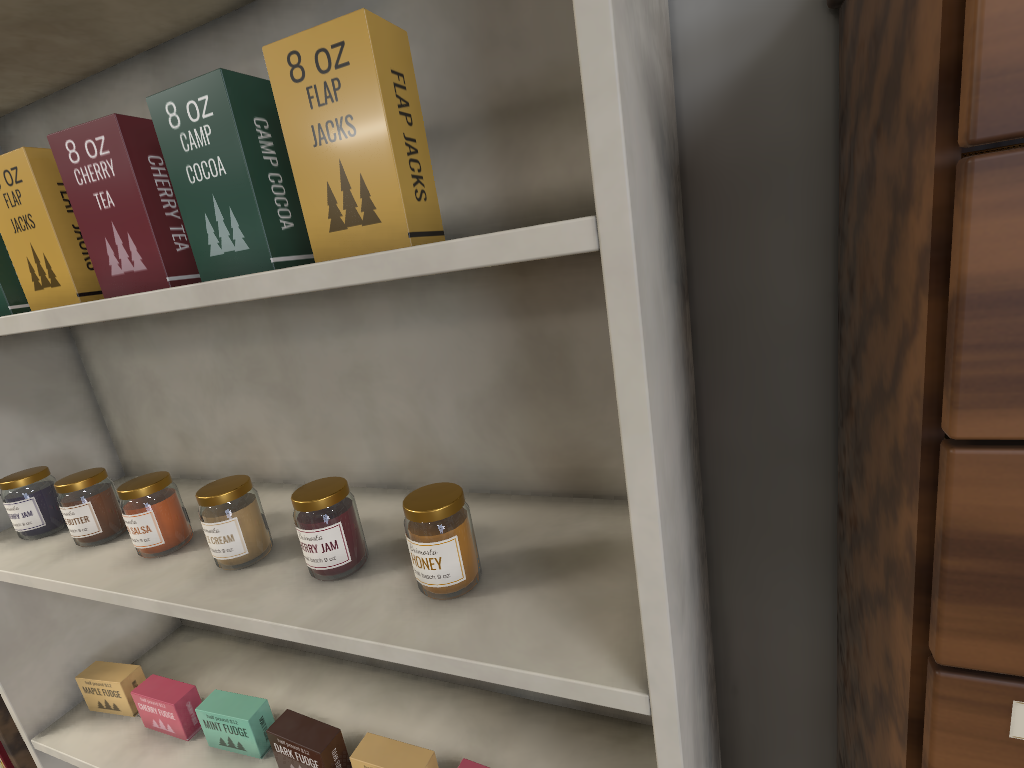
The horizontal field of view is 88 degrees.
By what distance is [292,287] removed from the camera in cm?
40.0

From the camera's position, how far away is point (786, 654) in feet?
2.188

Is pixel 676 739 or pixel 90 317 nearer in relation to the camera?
pixel 676 739

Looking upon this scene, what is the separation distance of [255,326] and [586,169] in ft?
1.813

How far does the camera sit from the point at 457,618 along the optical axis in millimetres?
505

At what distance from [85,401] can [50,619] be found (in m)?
0.393

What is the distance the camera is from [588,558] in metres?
0.563

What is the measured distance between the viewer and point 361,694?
0.901m

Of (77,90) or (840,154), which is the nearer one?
(840,154)

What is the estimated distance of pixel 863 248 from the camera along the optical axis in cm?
41.0

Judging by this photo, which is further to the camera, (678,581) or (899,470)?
(678,581)

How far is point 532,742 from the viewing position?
76.7cm

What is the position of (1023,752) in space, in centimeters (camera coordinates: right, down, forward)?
(29.1, 20.9, 30.3)

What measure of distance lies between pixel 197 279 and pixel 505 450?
1.363 feet

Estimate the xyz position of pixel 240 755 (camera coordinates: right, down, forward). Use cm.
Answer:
(-41.9, 57.3, 82.3)

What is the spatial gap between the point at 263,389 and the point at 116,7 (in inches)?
19.94

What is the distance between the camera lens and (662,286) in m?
0.394

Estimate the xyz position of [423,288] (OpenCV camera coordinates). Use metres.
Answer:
(-0.114, -0.123, 0.687)

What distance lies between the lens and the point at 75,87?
809mm

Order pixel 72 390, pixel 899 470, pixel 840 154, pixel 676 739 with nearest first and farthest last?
1. pixel 899 470
2. pixel 676 739
3. pixel 840 154
4. pixel 72 390

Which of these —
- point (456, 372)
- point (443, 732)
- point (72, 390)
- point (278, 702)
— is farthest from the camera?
point (72, 390)

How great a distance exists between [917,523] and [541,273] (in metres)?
0.428

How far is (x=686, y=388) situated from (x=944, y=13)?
33.1 cm
